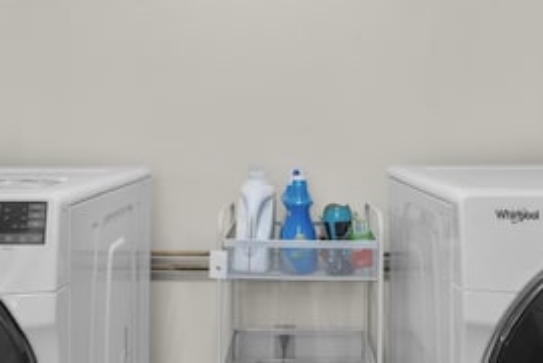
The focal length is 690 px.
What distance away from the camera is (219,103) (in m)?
2.06

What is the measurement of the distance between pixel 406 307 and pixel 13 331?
0.91m

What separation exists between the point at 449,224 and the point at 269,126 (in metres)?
0.87

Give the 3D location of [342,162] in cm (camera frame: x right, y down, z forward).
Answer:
(21, -6, 206)

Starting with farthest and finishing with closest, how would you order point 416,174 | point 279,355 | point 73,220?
1. point 279,355
2. point 416,174
3. point 73,220

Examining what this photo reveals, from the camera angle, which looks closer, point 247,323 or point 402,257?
point 402,257

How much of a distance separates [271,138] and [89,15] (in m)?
0.66

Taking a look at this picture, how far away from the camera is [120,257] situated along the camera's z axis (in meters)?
1.67

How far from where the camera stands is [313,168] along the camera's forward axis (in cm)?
206

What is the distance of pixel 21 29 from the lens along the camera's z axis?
206 centimetres

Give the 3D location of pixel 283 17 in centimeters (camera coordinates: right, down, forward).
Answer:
(4, -49, 204)

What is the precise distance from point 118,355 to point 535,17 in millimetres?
1504

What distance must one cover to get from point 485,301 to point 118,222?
2.82 ft

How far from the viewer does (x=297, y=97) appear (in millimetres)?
2053

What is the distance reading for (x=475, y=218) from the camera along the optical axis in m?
1.22

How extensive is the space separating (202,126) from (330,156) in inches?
15.4

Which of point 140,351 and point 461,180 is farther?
point 140,351

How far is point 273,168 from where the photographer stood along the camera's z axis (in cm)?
207

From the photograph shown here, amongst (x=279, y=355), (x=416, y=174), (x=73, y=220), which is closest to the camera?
(x=73, y=220)

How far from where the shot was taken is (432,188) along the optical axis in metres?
1.40

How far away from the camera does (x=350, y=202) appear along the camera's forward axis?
2058mm

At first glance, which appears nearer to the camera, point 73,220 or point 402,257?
point 73,220

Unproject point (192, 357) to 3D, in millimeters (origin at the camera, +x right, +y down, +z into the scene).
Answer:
(-234, 525, 2116)
